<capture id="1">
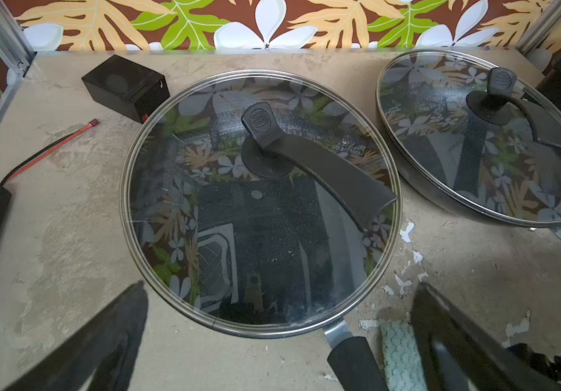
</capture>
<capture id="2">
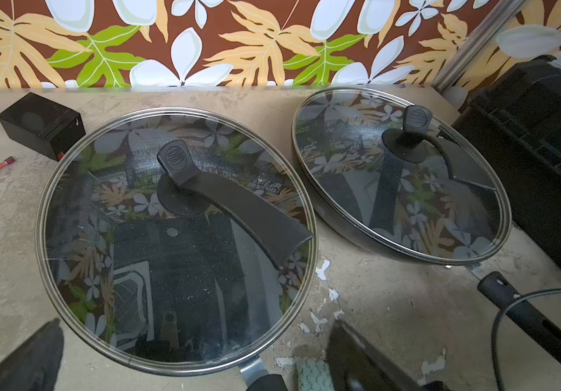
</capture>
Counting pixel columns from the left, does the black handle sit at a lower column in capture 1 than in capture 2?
no

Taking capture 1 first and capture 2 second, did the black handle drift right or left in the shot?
left

